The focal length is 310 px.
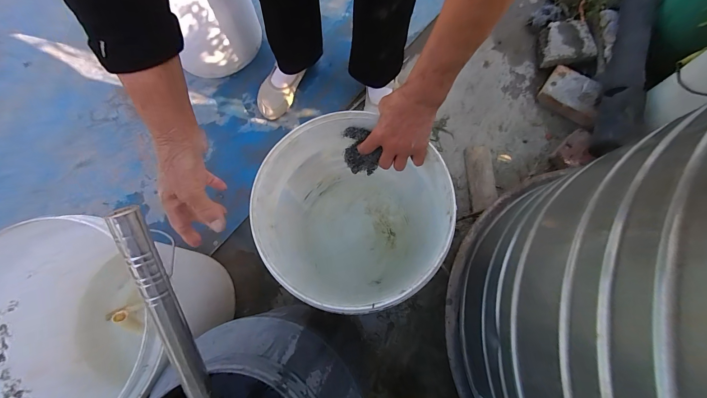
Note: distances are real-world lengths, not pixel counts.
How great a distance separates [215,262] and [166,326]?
52.3cm

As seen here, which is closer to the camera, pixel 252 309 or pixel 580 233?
pixel 580 233

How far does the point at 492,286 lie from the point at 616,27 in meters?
0.82

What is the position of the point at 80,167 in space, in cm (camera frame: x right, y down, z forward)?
(-74.7, -8.7, 87.1)

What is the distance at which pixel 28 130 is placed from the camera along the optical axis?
91.9cm

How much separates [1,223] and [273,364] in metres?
0.94

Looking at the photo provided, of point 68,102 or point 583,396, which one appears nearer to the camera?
point 583,396

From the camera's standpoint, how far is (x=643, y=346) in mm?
187

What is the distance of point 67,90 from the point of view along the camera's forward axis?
3.066 ft

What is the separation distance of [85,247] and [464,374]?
706 mm

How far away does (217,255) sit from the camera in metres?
0.81

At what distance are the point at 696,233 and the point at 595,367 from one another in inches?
4.63

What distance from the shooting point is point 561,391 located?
0.862 feet

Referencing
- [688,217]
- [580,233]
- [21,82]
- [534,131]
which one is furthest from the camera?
[21,82]

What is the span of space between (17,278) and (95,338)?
181 millimetres

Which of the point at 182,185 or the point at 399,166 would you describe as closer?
the point at 182,185

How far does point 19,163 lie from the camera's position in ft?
2.90

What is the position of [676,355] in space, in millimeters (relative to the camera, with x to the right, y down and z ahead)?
(178, 86, 169)

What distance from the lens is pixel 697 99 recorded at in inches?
23.34

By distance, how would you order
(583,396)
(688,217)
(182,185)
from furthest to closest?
(182,185) → (583,396) → (688,217)

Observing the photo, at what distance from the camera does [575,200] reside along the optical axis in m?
0.33

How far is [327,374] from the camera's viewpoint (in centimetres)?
39.3

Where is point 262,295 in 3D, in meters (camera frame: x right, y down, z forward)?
(-0.225, 0.241, 0.781)
